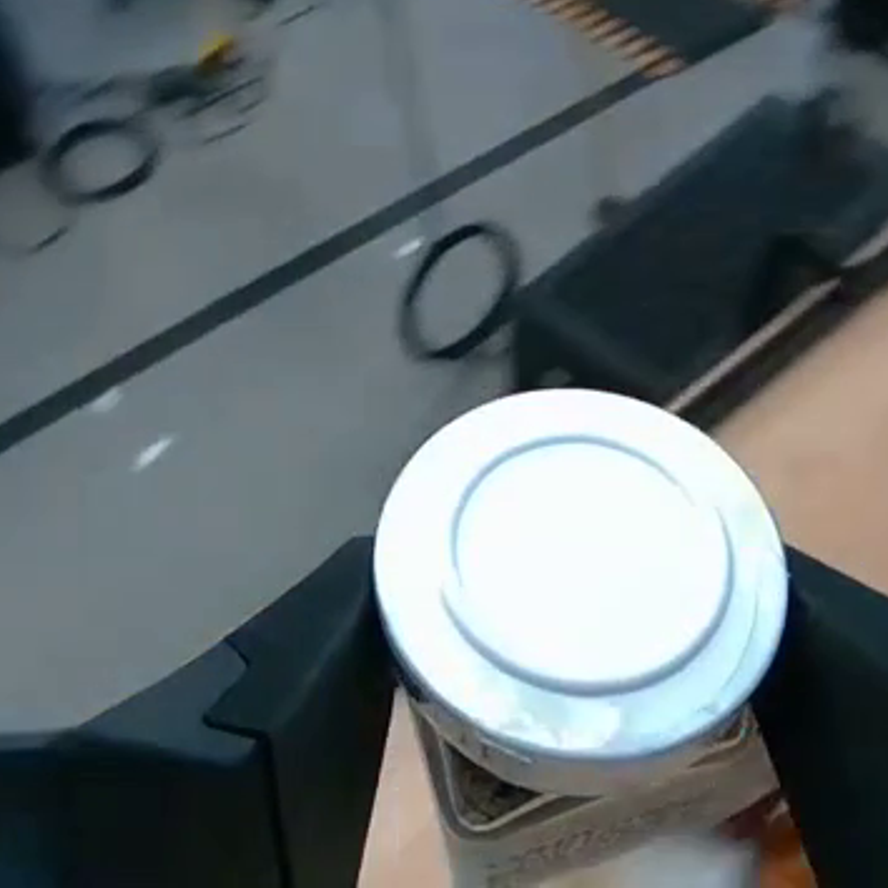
Operator: State the distance between the gripper fingertips and the white-topped spice jar at column 583, row 575. Report lengths in metres.
Robot: Approx. 0.024 m.
